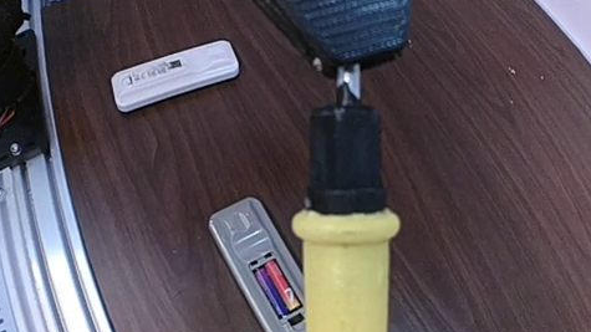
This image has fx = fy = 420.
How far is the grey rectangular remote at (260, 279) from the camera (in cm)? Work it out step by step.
Actual size ≈ 4.8 cm
Edge pixels: (241, 290), (294, 261)
Size in pixels = √((294 − 241)² + (290 − 261)²) = 60 px
Distance = focal length × actual size ÷ size in pixels = 420 × 4.8 ÷ 60 = 33.6 cm
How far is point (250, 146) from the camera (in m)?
0.389
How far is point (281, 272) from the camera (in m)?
0.331
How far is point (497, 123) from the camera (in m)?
0.451
